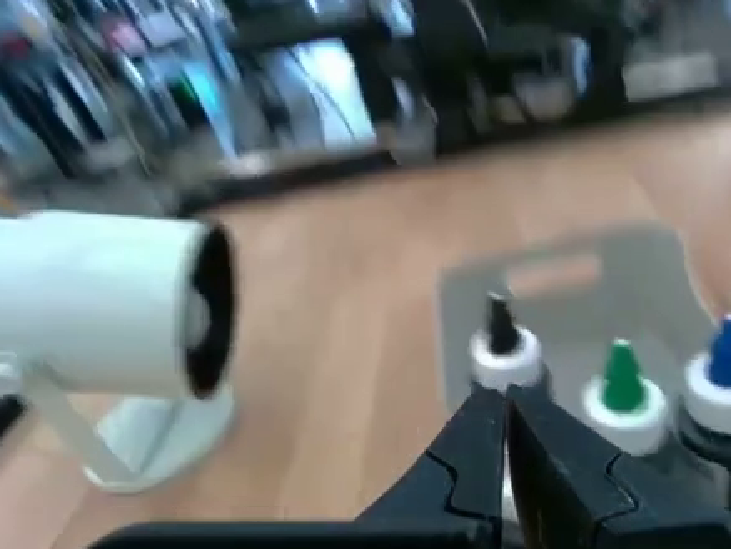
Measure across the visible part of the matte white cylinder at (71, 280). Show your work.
Physical span: about 9.3 cm
Opposite edges: (63, 388), (76, 215)
Span in pixels = sqrt((76 - 63)^2 + (388 - 215)^2) = 173 px
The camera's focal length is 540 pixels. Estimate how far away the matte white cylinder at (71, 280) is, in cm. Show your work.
Distance = focal length * physical span / span in pixels = 540 * 9.3 / 173 = 29.0 cm
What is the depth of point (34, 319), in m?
0.266
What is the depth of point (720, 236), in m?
0.427
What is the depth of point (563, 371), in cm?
34.1
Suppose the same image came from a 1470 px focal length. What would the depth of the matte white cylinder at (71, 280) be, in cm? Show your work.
Distance = focal length * physical span / span in pixels = 1470 * 9.3 / 173 = 79.0 cm
